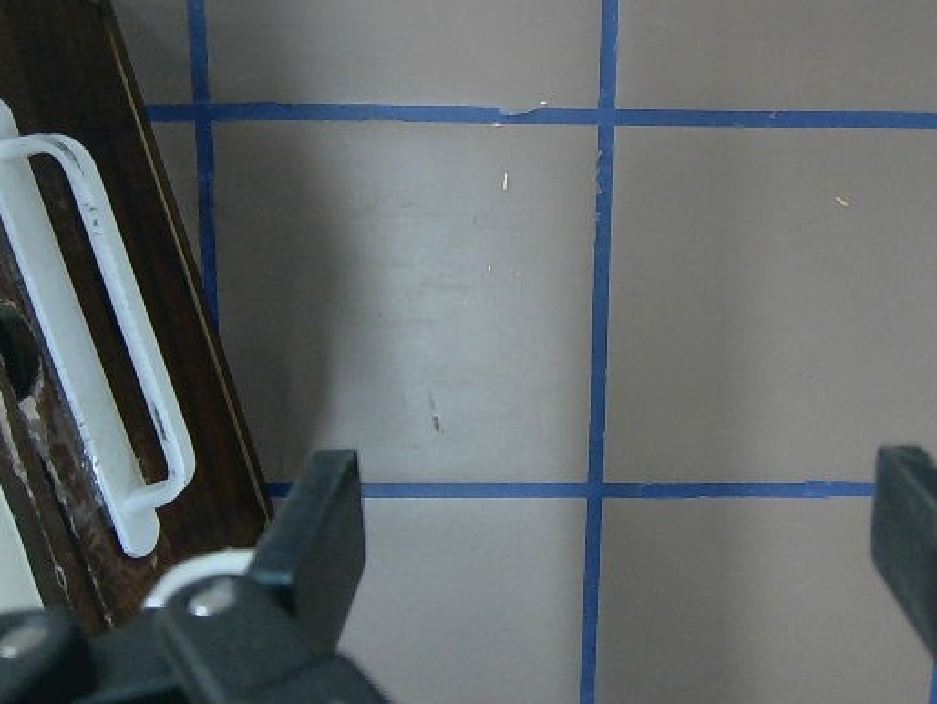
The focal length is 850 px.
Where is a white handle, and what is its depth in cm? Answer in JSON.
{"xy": [6, 152], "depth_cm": 33.4}
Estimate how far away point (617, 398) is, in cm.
53.2
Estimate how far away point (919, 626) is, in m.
0.128
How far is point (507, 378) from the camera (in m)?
0.526
